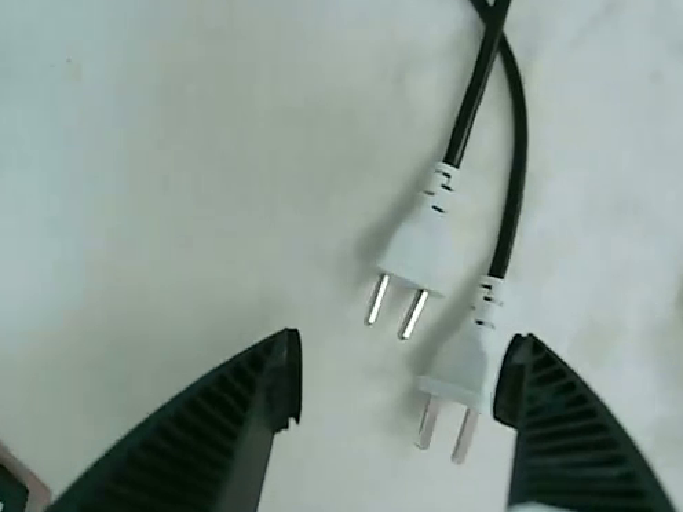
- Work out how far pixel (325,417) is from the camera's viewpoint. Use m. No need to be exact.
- 0.19 meters
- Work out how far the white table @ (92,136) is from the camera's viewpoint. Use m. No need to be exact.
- 0.19 meters
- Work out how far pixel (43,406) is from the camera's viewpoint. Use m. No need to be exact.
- 0.19 meters
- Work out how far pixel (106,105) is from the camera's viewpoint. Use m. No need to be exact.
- 0.19 meters
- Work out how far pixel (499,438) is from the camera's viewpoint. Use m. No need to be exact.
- 0.18 meters
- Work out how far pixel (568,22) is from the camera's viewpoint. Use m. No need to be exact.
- 0.18 meters
